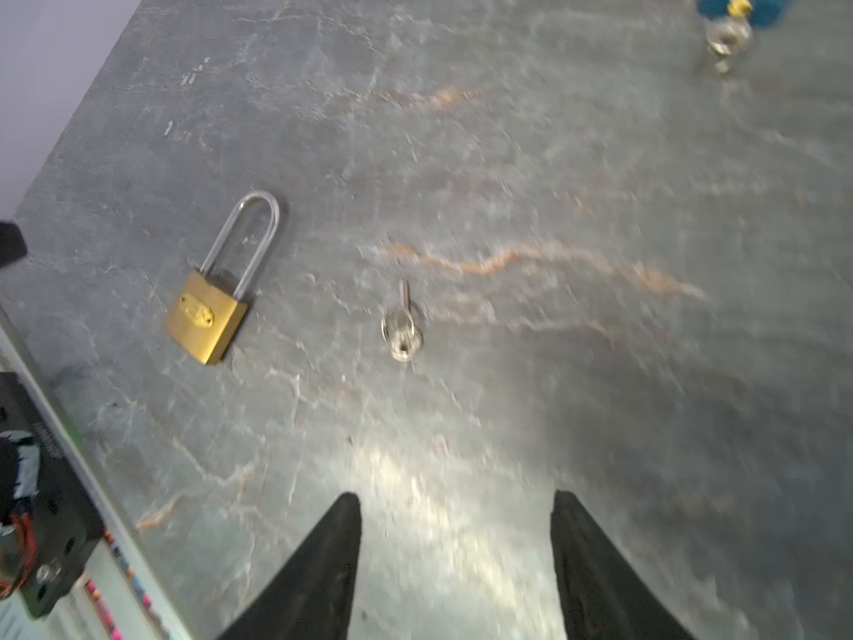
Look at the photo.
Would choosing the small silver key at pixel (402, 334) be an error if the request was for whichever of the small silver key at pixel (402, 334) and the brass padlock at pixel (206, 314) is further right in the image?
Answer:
no
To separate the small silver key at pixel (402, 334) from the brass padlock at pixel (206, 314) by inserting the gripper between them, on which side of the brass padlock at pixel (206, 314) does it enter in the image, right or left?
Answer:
right
